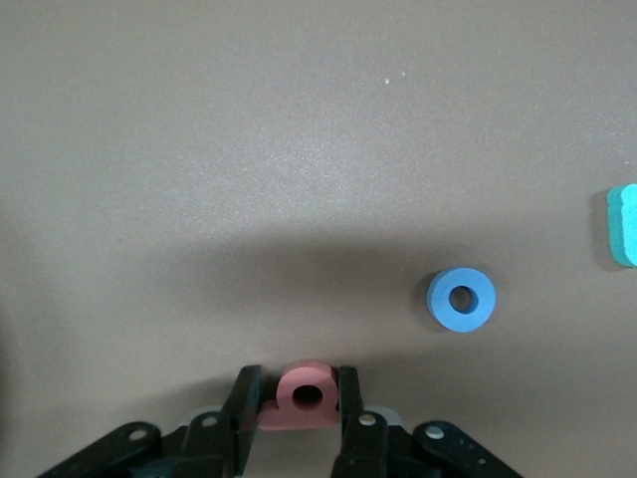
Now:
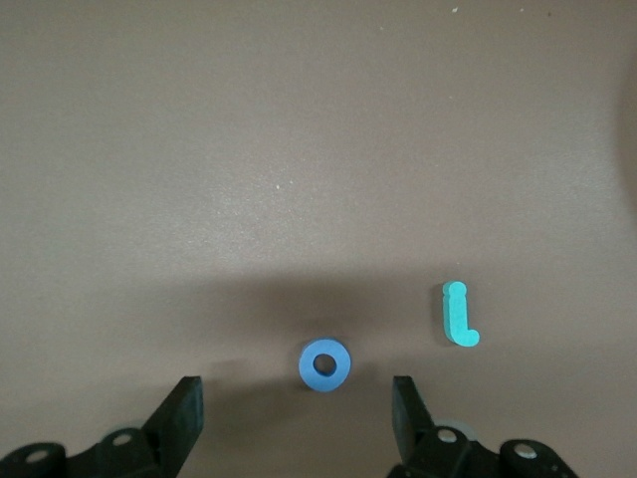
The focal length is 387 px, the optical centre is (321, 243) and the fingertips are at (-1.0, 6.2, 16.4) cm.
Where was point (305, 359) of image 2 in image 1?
[439, 294]
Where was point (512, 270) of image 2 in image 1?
out of view
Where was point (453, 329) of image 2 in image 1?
[628, 245]
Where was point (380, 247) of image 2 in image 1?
[521, 149]
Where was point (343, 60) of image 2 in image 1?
out of view
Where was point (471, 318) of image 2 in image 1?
out of view
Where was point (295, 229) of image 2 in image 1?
[413, 136]
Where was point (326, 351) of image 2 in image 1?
[465, 282]
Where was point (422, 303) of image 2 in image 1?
[579, 217]
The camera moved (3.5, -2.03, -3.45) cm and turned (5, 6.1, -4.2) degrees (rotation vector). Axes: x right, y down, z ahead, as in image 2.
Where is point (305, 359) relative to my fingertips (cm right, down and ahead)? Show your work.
In image 1: (439, 294)
Lens distortion: small
With the camera's turn undone = (439, 294) rotated by (-5, -6.1, 4.2) degrees = (392, 334)
Disparity in x = 392 - 305 = 87 px
Pixels from centre = 392 - 321 = 71 px
Depth = (focal length * move right - pixels from centre * move ahead) / disparity = (387 * 3.5 - 71 * (-3.45)) / 87 = (1354.5 - (-244.95)) / 87 = 1599.45 / 87 = 18.4 cm
Right of the camera = (x - centre x) * depth / focal length = (305 - 321) * 18.4 / 387 = -0.8 cm
Down from the camera = (y - centre y) * depth / focal length = (359 - 243) * 18.4 / 387 = 5.5 cm
Offset = (right, down, depth) - fingertips = (-0.8, 5.5, 18.4) - (-1.0, 6.2, 16.4) = (0.2, -0.7, 2.0) cm
Between the fingers? no
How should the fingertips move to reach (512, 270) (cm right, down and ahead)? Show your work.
In image 1: out of view, so can't triangulate
Depth by eye ≈ 20.4 cm
Right of the camera = (x - centre x) * depth / focal length = (512 - 321) * 20.4 / 387 = 10.1 cm
Down from the camera = (y - centre y) * depth / focal length = (270 - 243) * 20.4 / 387 = 1.4 cm
Offset = (right, down, depth) - fingertips = (10.1, 1.4, 20.4) - (-1.0, 6.2, 16.4) = (11.1, -4.8, 4.0) cm
Between the fingers? no
